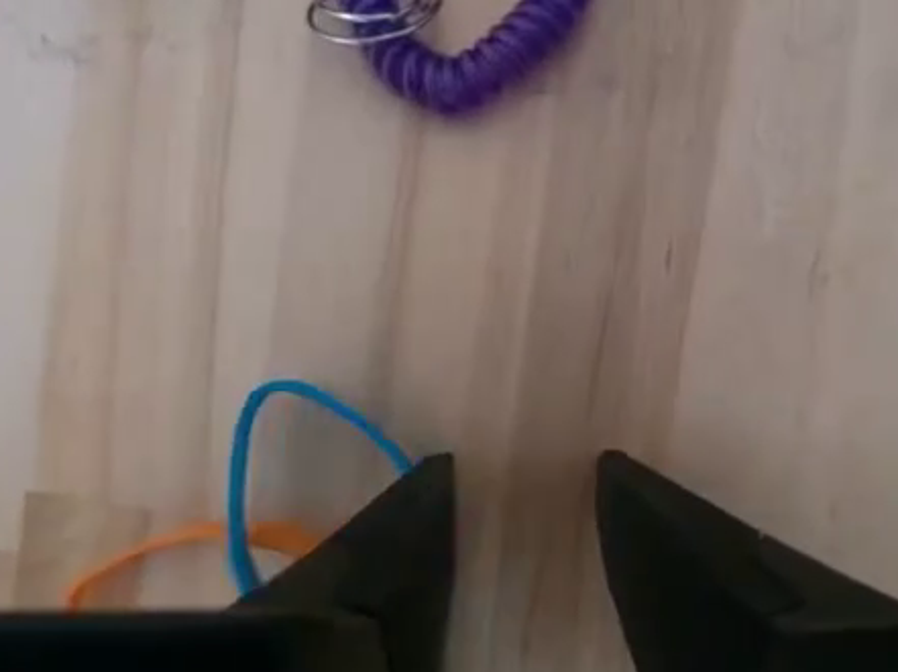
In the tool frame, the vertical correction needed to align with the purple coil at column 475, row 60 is 6.6 centimeters up.
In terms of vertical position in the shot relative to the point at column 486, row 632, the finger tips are further up.
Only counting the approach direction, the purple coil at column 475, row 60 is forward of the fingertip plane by 1.3 centimeters.
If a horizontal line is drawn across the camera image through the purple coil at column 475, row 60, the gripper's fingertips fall below it.
